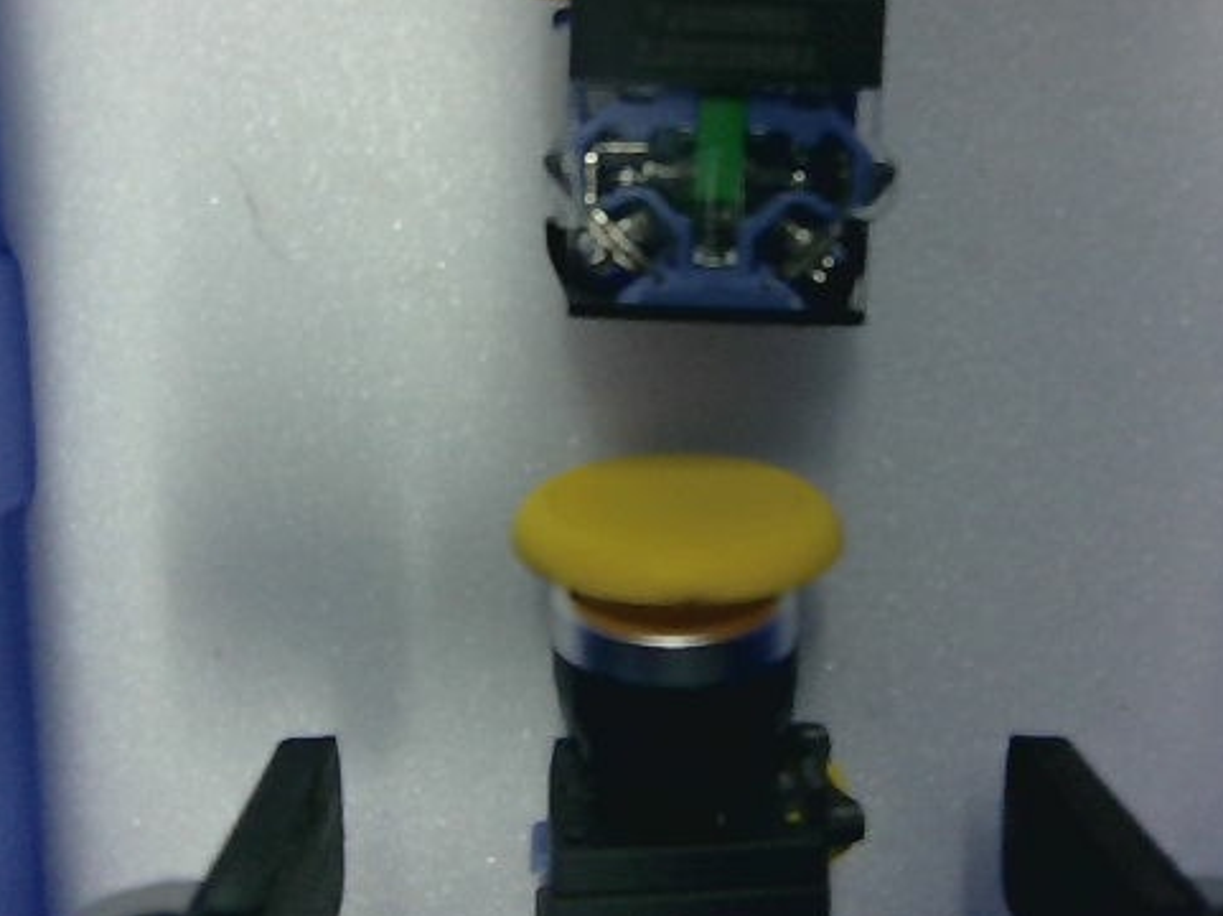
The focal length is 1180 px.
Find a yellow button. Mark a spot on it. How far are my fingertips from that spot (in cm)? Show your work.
Where the fingertips would meet: at (685, 768), depth ≈ 16.0 cm
Yellow button: at (642, 530), depth ≈ 13.7 cm
Forward = object depth - fingertip depth = 13.7 - 16.0 = -2.3 cm
Right of the fingertips ≈ -0.7 cm
Down from the fingertips ≈ -3.6 cm
Total distance = √(forward² + right² + down²) = √((-2.3)² + (-0.7)² + (-3.6)²) = 4.3 cm
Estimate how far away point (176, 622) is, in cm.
16.2
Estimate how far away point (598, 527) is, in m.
0.137
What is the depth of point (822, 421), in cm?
15.8
